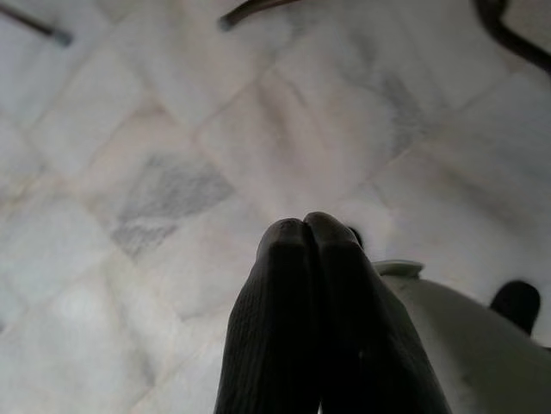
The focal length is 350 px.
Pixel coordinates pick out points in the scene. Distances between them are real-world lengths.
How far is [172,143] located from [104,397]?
1.734ft

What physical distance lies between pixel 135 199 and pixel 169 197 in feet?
0.238

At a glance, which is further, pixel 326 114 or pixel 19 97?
pixel 19 97

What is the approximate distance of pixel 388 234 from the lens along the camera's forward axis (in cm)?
64.4

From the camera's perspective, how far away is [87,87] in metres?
0.790

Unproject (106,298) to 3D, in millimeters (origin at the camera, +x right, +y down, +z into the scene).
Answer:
(-353, 182, 714)

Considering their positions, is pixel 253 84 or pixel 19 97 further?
pixel 19 97

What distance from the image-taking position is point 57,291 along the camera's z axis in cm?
73.3

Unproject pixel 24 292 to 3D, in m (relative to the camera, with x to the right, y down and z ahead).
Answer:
(-0.544, 0.178, 0.748)

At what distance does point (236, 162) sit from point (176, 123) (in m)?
0.151

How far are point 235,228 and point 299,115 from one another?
9.74 inches

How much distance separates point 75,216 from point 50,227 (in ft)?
0.213

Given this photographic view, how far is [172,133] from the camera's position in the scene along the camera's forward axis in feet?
2.326

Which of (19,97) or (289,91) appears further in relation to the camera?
(19,97)

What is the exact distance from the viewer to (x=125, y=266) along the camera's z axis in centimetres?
71.0

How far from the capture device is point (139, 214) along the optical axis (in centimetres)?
70.9

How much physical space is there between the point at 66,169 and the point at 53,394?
0.468 meters

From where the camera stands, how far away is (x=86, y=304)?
2.365 feet

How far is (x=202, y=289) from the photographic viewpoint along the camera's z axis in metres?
0.688

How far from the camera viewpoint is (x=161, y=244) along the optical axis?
701 mm

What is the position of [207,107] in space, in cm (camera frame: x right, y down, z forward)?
(-14.3, -20.1, 70.0)
